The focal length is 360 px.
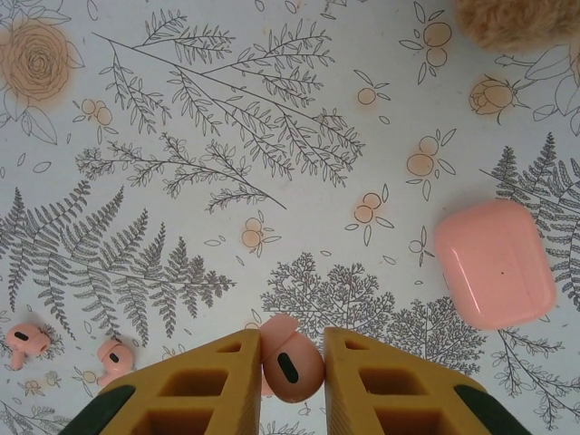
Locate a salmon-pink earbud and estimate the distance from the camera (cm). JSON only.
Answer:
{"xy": [293, 363], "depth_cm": 8.5}

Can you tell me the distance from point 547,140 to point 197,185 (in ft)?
0.578

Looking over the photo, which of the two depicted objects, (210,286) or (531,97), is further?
(210,286)

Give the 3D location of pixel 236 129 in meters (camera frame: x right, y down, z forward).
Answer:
(-0.029, -0.046, 0.187)

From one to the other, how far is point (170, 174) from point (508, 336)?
0.653ft

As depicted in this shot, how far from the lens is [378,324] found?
0.633ft

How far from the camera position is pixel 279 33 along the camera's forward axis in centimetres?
17.7

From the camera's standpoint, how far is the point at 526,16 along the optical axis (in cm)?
12.1

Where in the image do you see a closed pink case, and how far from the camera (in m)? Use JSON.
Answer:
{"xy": [495, 263], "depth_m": 0.160}

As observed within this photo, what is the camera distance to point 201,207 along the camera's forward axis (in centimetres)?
19.6

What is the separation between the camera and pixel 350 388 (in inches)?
2.50

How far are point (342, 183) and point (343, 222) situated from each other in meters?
0.020

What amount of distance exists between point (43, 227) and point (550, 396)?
0.980ft

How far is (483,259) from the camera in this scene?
6.31 inches

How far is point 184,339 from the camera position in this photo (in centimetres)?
21.0

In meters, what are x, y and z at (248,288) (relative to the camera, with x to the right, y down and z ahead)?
(-0.024, 0.040, 0.200)

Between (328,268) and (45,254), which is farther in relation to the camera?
(45,254)

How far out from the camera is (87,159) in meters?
0.201

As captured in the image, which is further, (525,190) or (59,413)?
(59,413)
